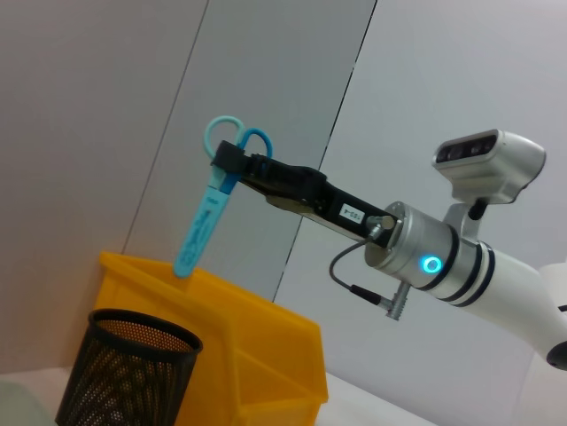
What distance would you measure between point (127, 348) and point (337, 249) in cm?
57.0

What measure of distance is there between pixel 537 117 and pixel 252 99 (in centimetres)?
42.6

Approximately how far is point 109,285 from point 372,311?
1.506ft

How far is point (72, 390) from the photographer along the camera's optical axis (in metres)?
0.361

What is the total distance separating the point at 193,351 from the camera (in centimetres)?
36.5

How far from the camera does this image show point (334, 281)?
87.7 cm

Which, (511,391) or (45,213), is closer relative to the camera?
(45,213)

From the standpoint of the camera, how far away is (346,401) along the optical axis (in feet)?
2.443

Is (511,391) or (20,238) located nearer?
(20,238)

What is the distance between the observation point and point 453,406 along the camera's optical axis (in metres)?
0.791

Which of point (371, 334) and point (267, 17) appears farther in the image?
point (371, 334)

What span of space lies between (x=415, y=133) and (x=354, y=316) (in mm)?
306

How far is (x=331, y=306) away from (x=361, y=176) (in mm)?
218

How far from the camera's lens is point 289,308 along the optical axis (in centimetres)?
89.8

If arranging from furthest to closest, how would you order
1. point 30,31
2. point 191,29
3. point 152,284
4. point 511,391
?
point 511,391 → point 191,29 → point 152,284 → point 30,31

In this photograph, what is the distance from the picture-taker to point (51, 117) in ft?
1.460

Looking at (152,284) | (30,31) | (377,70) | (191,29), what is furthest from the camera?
(377,70)

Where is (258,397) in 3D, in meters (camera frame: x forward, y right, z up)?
(0.540, -0.019, -0.181)

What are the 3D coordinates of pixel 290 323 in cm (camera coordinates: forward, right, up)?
(54.2, 1.3, -10.9)

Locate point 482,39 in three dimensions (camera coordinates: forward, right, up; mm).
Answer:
(838, 315, 270)

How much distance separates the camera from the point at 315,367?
20.46 inches

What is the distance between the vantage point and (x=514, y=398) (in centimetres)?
76.3

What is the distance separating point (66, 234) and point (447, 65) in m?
0.636
